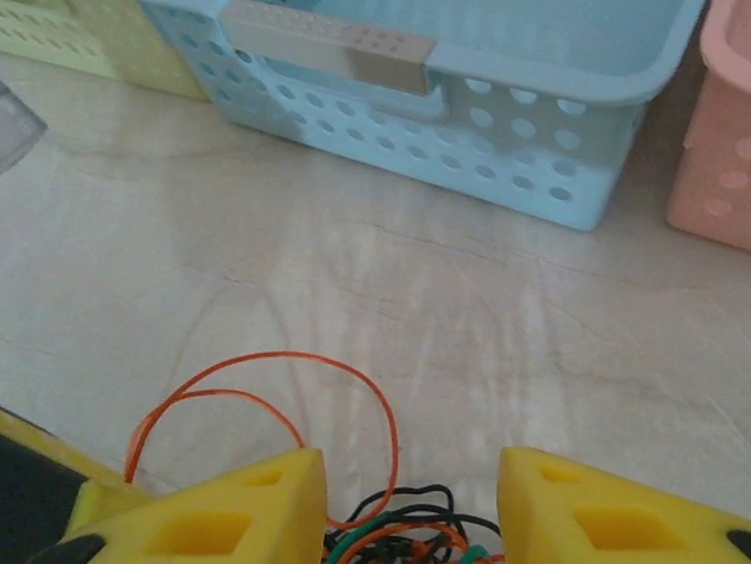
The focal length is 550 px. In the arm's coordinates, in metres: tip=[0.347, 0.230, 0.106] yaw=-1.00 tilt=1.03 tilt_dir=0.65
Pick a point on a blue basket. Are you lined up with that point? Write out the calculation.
Blue basket: pixel (520, 16)
Spot straight below the gripper: (444, 530)
Gap right in the picture: about 0.052 m
Gap up in the picture: about 0.241 m
Picture right, in the arm's axes = (cos(yaw), sin(yaw)) = (cos(-1.00), sin(-1.00)) = (0.540, -0.841)
Picture up, in the arm's axes = (-sin(yaw), cos(yaw)) = (0.841, 0.540)
Move = gap right * picture right + gap up * picture up = 0.052 * (0.540, -0.841) + 0.241 * (0.841, 0.540) = (0.231, 0.086) m
Target = tip + move = (0.347, 0.230) + (0.231, 0.086) = (0.578, 0.316) m
Distance to move = sqrt(0.231^2 + 0.086^2) = 0.246 m
Lined up (within 0.02 m)? 0.246 >= 0.02, so no
